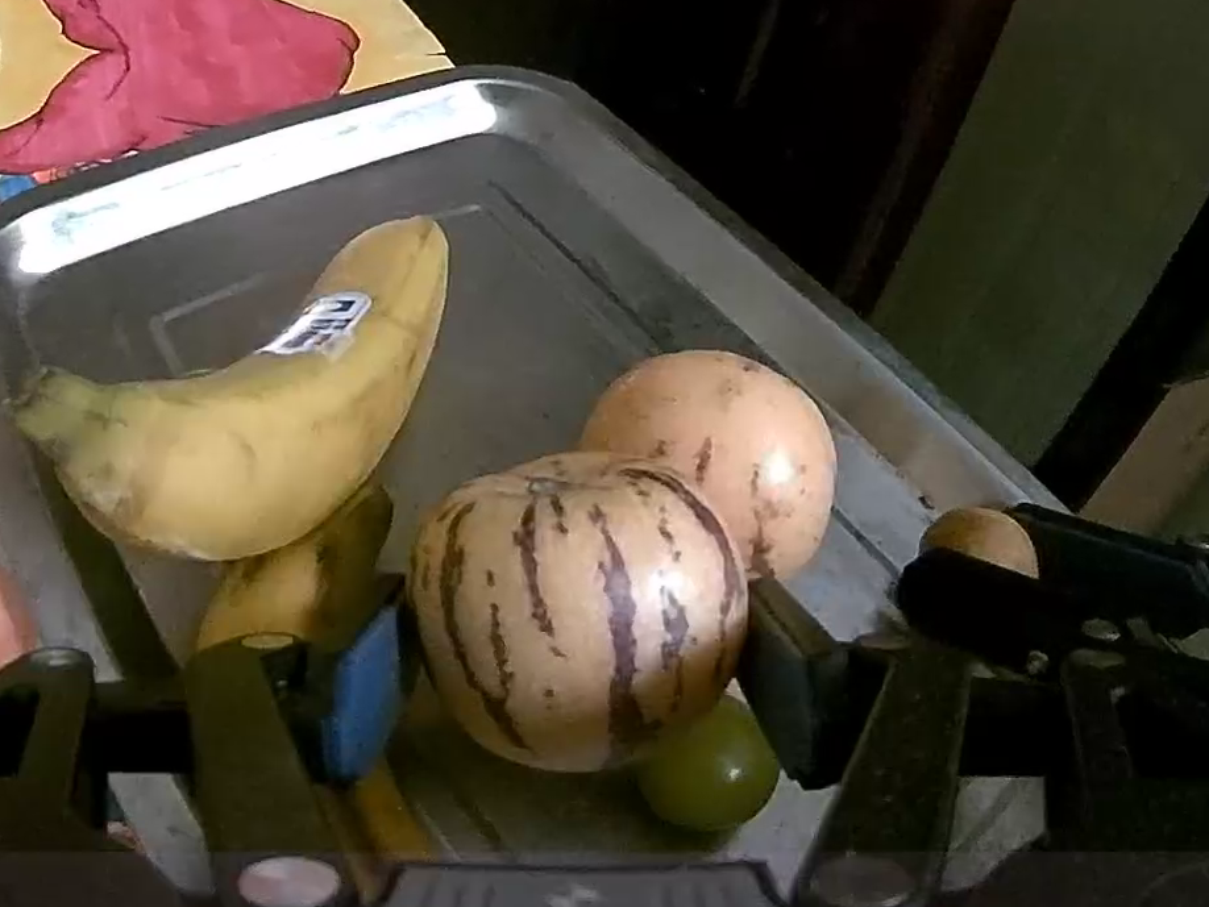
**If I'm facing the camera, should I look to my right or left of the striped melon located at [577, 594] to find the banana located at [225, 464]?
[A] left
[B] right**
[B] right

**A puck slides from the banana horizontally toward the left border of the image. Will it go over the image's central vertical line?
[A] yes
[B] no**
[B] no

